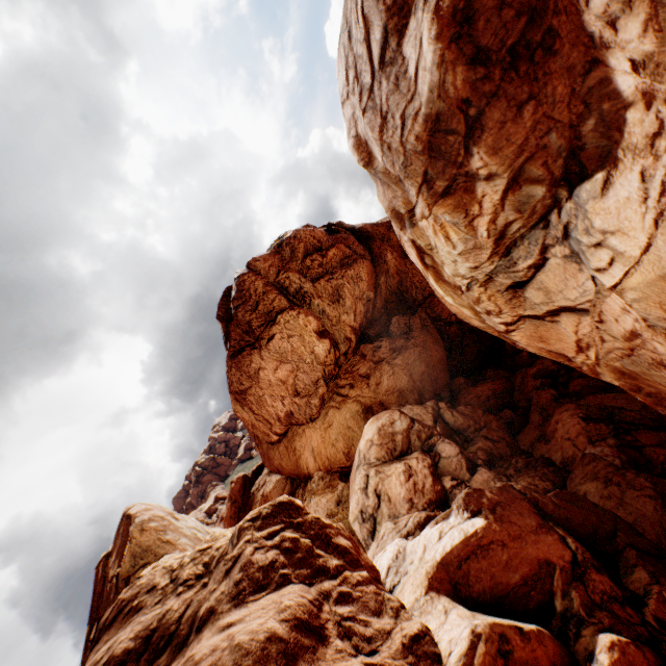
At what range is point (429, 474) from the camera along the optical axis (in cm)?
2350

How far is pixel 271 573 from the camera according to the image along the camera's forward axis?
43.1ft

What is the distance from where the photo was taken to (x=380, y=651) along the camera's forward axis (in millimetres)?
10305

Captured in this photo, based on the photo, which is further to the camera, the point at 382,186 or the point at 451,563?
the point at 382,186

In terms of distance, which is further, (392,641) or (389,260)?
(389,260)

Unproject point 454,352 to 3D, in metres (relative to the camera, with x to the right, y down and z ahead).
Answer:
(13.78, 2.19, 37.84)

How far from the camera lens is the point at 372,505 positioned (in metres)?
23.4

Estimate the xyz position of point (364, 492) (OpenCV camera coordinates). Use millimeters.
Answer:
(2285, 11498, 23969)

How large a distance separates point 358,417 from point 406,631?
22.5 metres

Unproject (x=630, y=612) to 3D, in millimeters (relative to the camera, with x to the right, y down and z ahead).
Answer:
(9305, 8751, 10430)

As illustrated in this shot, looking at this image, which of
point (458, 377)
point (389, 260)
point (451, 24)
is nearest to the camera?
point (451, 24)

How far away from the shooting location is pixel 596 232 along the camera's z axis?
7.58m

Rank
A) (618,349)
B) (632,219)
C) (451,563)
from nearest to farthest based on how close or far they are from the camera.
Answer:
(632,219) → (618,349) → (451,563)

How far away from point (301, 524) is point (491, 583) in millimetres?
8072

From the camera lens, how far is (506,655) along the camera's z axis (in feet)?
30.5

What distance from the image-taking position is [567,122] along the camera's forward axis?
7.36m

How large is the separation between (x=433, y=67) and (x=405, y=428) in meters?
23.5

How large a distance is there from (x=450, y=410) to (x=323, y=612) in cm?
2144

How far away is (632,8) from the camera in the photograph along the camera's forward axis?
507cm

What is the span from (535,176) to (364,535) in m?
22.1

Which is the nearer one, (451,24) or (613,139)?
(613,139)

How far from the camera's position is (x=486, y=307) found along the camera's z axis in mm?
14203

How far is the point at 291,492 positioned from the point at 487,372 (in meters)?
26.0
